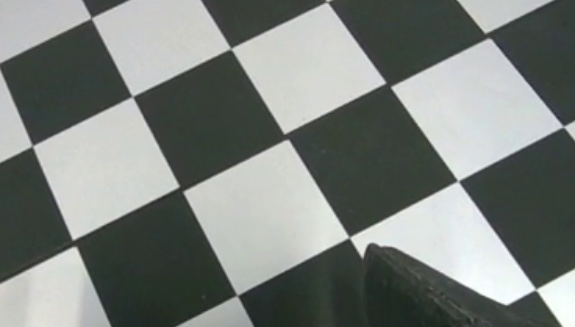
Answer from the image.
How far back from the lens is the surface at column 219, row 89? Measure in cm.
21.4 cm

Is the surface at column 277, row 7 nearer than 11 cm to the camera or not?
no

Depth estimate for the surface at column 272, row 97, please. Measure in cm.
21.2 cm

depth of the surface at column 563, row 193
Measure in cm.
20.0 cm

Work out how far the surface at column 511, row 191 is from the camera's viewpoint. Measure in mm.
200 mm

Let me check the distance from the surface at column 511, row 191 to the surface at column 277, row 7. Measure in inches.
3.6 in

